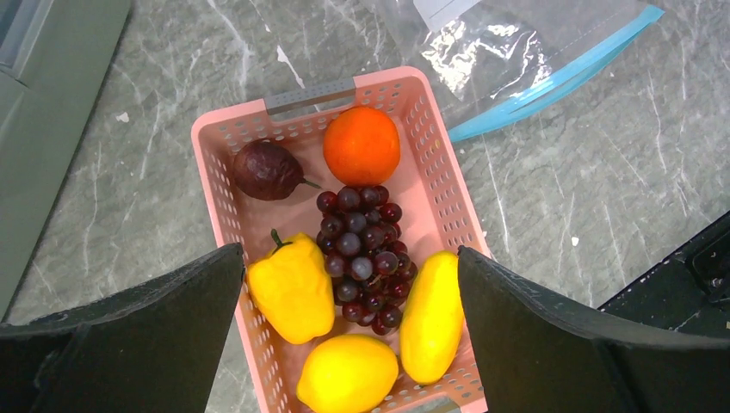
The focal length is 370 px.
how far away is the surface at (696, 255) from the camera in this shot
41.4 cm
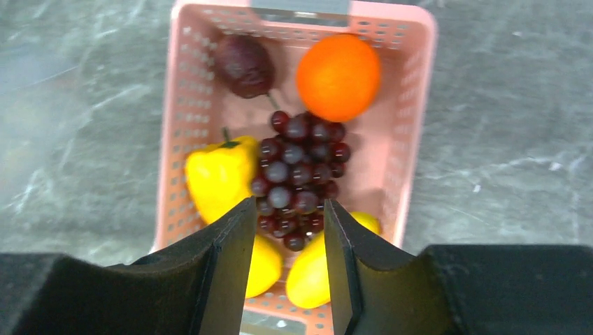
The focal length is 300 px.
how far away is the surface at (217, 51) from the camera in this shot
28.3 cm
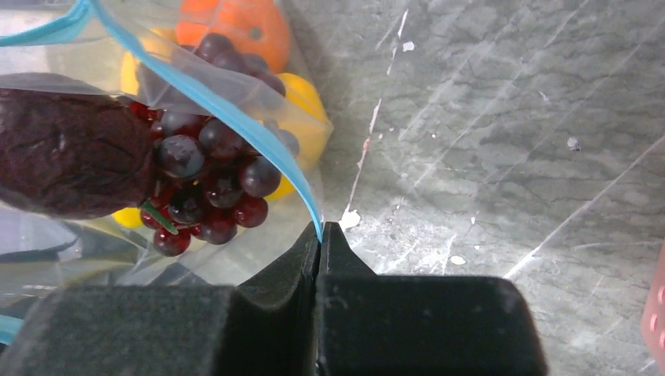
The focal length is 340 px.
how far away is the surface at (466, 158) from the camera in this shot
21.1 cm
